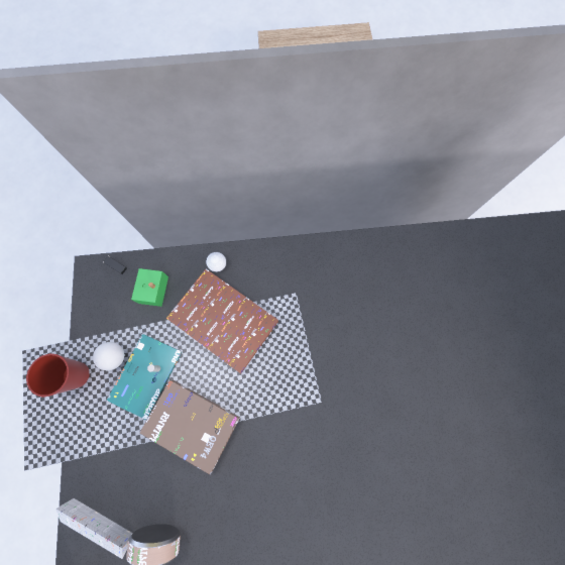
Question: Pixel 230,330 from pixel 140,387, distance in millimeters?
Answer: 212 mm

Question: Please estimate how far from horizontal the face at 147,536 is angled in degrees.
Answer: 90 deg

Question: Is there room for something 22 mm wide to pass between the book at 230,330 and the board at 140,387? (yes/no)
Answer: yes

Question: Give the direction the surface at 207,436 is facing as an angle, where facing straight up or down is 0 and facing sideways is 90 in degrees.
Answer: 0 deg

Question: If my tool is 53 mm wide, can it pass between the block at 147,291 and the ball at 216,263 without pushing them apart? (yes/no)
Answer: yes

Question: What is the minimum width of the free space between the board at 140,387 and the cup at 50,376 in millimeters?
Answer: 58 mm

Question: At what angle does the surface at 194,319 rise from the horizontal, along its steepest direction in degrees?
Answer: 0 deg

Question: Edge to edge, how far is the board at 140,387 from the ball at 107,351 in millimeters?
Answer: 8 mm

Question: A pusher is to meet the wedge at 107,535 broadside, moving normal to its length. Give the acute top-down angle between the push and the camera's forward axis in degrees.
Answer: 26 deg

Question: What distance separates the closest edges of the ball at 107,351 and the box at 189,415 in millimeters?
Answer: 105 mm

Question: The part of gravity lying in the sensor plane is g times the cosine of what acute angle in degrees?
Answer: 75 deg

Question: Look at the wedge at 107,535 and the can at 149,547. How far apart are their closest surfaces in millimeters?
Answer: 8 mm

